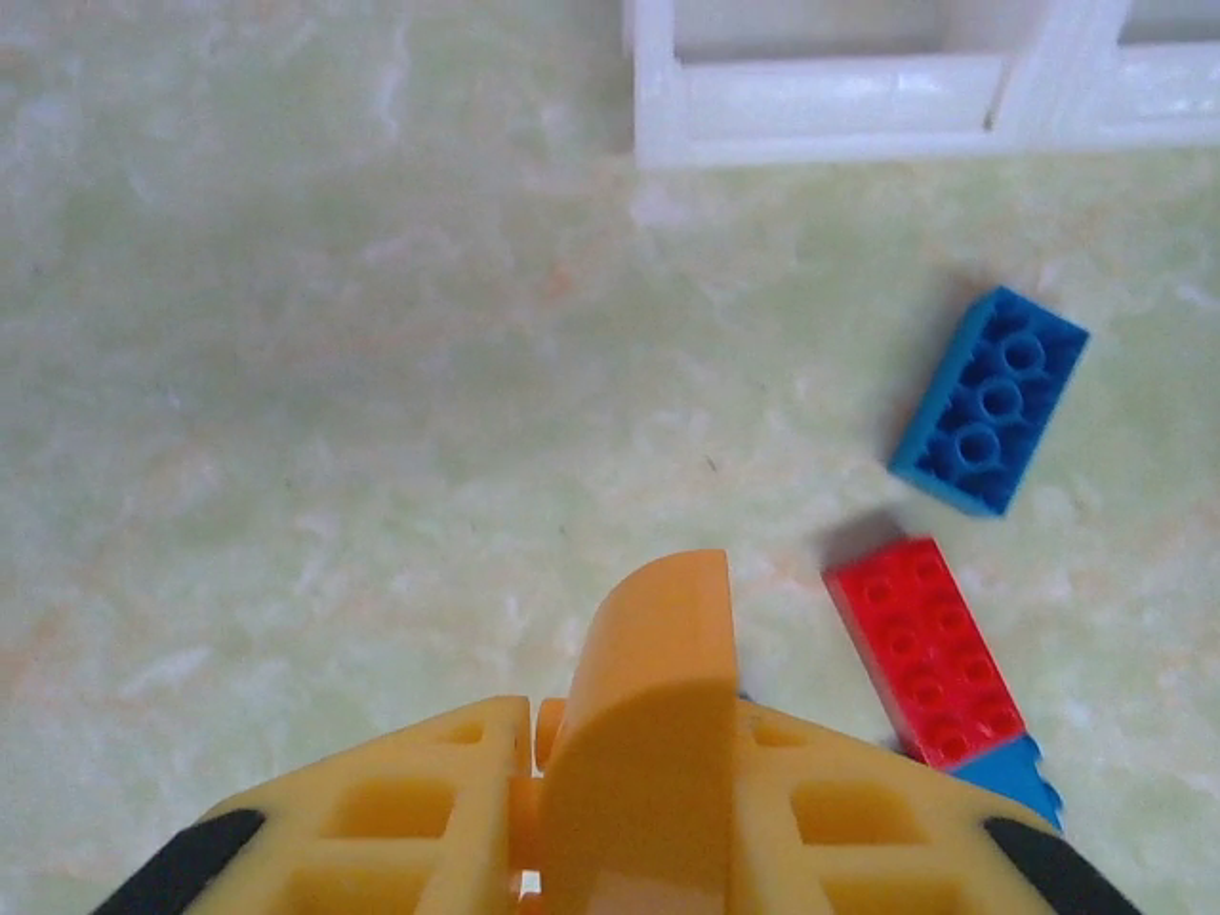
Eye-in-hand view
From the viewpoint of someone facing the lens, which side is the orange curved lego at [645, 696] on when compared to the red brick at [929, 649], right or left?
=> right
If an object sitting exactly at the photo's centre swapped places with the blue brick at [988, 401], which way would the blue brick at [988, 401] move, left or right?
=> left
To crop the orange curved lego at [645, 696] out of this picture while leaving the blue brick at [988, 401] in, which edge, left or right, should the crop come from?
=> left
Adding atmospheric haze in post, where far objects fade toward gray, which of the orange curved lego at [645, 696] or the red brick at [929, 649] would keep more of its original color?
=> the orange curved lego
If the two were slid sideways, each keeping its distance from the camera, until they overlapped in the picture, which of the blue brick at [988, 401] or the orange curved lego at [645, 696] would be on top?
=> the orange curved lego
